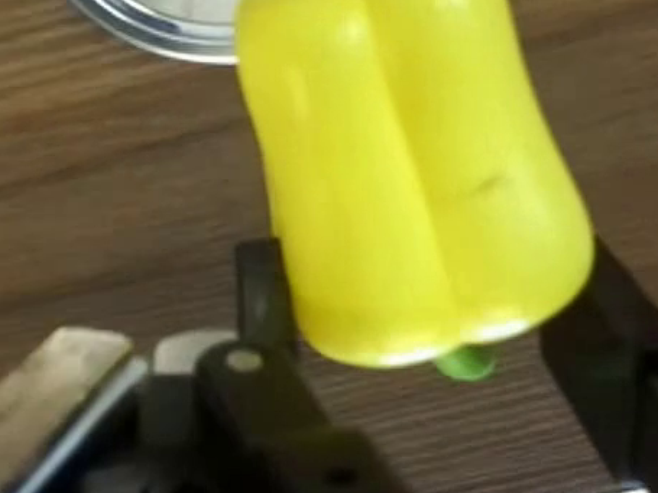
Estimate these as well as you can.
The depth of the pepper at pixel column 411, row 140 is 14.9 cm.
Relative to the spot at pixel column 370, row 479, the spot at pixel column 65, row 2 is further back by 15.5 cm.
The spot at pixel column 243, row 236 is at a depth of 29.1 cm.
The difference in camera distance, the spot at pixel column 123, row 26 minus the spot at pixel column 302, row 2, is 10.4 cm.
The pepper at pixel column 411, row 140 lies at a distance from the spot at pixel column 123, row 26 of about 12.8 cm.
The z-distance from the camera to the spot at pixel column 126, row 119 is 26.9 cm.
The distance from the spot at pixel column 126, row 119 to the spot at pixel column 370, row 479 is 18.9 cm.
